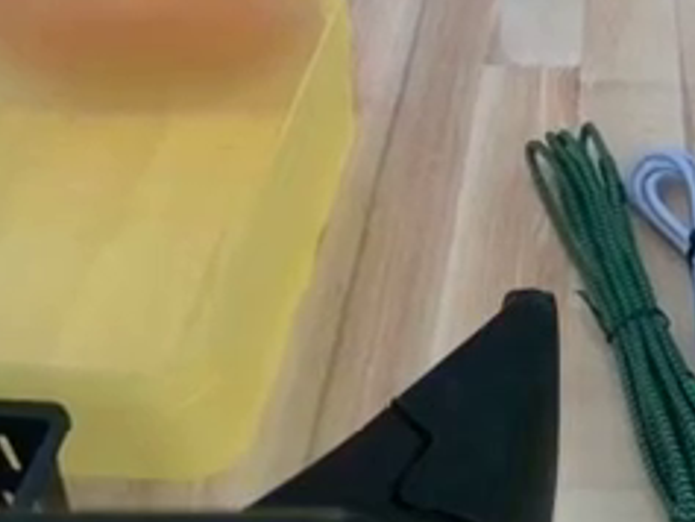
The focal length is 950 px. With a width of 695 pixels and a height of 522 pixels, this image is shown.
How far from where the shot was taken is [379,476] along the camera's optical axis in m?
0.067

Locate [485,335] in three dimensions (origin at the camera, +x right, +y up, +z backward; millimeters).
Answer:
(13, -7, -93)

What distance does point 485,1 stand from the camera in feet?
1.490

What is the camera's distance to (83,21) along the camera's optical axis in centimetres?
41.2

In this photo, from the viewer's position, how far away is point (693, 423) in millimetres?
267

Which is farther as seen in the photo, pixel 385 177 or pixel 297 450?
pixel 385 177

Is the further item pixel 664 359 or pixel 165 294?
pixel 165 294

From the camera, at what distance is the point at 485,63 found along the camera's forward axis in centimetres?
42.2

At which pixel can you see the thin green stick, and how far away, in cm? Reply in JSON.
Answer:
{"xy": [623, 324], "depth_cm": 29.6}

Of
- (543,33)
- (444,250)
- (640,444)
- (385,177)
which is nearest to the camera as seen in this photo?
(640,444)

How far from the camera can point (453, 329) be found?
32.7 cm

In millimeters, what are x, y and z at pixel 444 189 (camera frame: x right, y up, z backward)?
(38, 28, -373)

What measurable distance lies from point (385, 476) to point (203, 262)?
0.309m

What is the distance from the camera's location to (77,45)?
0.422m

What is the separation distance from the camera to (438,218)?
1.189 feet

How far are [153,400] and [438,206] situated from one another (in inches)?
5.56

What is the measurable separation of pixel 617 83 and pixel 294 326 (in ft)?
0.571

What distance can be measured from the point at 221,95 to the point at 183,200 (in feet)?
0.176
